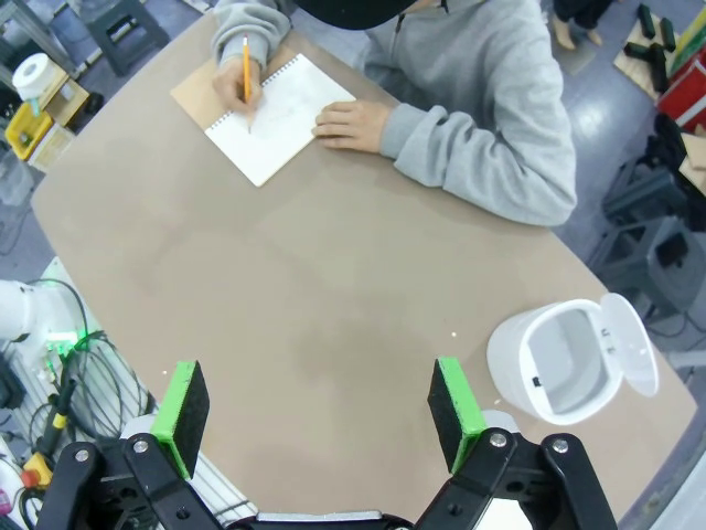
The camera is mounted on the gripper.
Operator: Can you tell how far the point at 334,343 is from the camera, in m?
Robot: Roughly 0.543 m from the viewpoint.
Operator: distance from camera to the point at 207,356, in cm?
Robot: About 55.0 cm.
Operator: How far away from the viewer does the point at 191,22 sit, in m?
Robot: 1.650 m from the camera.
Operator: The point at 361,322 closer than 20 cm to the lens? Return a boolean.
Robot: false
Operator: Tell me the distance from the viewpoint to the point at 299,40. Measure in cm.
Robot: 63.3 cm from the camera.
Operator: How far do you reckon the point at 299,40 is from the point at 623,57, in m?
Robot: Straight line: 1.947 m.
